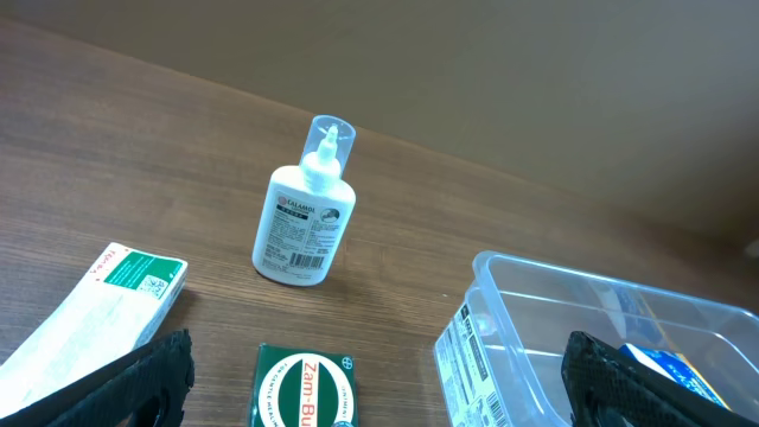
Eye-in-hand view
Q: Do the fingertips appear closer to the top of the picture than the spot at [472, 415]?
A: yes
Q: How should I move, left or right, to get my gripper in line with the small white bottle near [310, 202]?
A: left
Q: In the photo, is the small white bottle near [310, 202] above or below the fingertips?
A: above
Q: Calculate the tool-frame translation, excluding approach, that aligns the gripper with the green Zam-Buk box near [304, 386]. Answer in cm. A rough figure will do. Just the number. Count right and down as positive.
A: -4, 12
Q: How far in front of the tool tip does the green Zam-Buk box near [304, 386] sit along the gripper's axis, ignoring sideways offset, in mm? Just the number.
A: 86
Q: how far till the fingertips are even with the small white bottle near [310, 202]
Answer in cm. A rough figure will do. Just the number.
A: 17
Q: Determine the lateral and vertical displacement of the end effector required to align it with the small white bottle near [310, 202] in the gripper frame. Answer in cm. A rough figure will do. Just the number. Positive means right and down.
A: -5, 4
